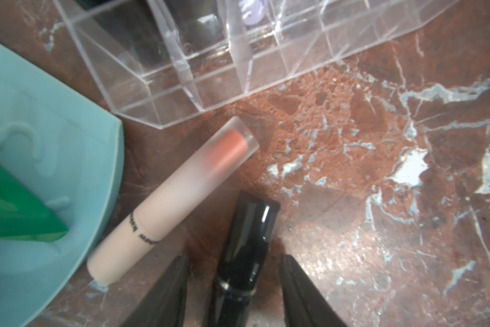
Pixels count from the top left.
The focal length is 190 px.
If the gripper moves 47 mm straight forward, do its fingertips overshoot the position level with the teal bowl located at 54,139?
yes
Which horizontal direction in the frame leads the black lipstick located at 236,287 to the teal bowl located at 54,139?
left
Which way in the image should the gripper move, vertically, to close in on the teal bowl located at 54,139? Reply with up or down.
up
On the screen, which way vertically is the teal bowl located at 54,139 from the black lipstick located at 236,287? Up or down?
up
